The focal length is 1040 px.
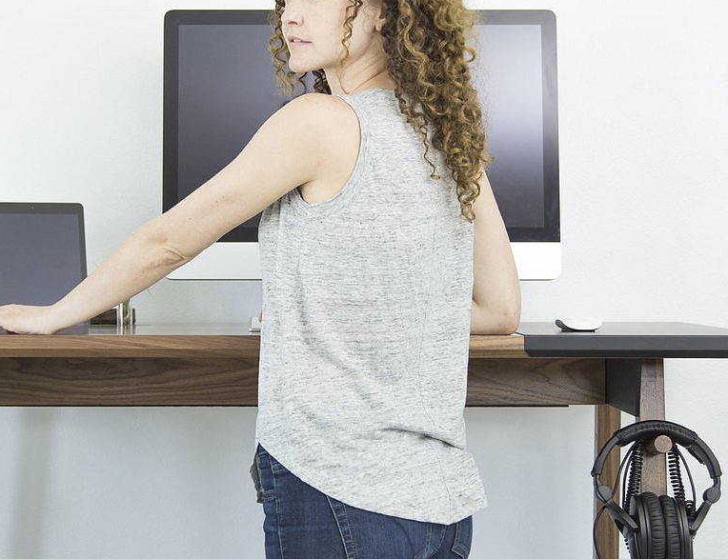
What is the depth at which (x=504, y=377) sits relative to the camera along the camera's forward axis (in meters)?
1.84

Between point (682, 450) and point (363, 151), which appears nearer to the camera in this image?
point (363, 151)

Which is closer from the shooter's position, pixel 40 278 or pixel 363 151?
pixel 363 151

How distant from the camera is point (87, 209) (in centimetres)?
222

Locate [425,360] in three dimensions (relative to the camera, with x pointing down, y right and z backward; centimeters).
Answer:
(8, 6, -110)

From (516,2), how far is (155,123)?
838mm

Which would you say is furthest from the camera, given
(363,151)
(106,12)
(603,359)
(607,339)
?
(106,12)

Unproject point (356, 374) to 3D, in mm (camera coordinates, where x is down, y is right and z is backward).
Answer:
(96, -8, -1060)

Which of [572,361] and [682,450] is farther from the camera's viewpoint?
[682,450]

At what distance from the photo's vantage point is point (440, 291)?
1.12 m

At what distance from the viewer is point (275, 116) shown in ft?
3.61

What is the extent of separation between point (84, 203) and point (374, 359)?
135 centimetres

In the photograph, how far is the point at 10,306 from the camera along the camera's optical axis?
4.73 ft

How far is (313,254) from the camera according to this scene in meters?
1.05

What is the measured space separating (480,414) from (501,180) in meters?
0.62

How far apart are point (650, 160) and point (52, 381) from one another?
136 centimetres

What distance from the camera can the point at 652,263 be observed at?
2323mm

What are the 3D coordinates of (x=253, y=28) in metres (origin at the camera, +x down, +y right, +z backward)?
(-0.47, -0.20, -1.90)

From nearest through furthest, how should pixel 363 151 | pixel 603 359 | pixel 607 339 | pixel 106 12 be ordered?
pixel 363 151, pixel 607 339, pixel 603 359, pixel 106 12

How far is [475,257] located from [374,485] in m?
0.43

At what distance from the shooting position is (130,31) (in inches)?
87.5

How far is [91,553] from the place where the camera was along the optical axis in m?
2.29

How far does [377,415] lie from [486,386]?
81 cm
